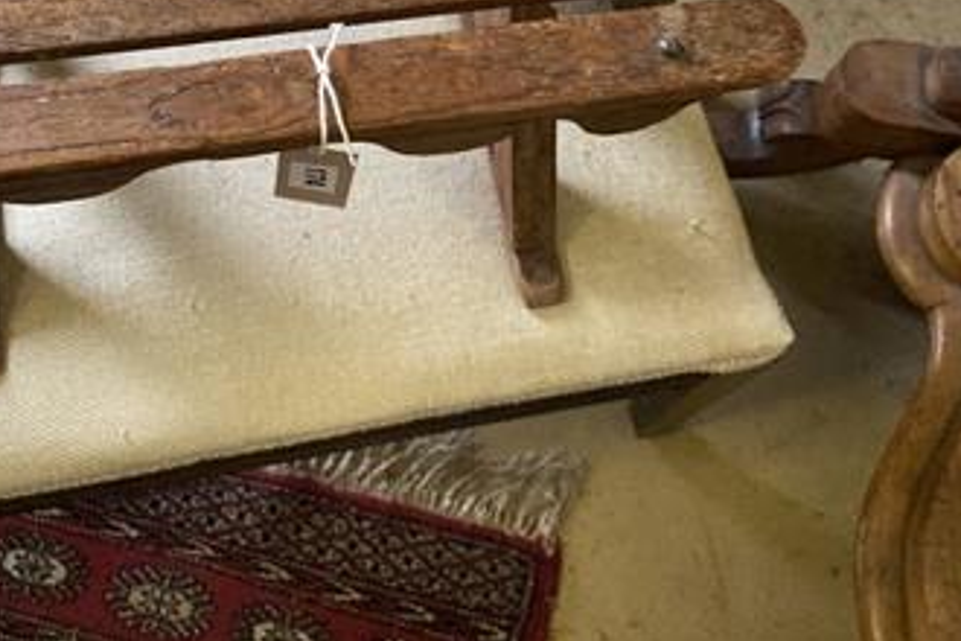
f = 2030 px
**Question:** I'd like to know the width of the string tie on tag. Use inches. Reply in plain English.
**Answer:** About 0.4 in across.

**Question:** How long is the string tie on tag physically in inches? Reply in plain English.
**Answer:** Best guess, 2.2 in.

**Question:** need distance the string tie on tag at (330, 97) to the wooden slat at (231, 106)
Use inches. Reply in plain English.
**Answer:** ~1.5 in

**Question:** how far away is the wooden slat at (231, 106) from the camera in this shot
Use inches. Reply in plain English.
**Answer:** It's about 31.2 in away.

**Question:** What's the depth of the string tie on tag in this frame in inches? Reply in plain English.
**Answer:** Approximately 31.2 in.

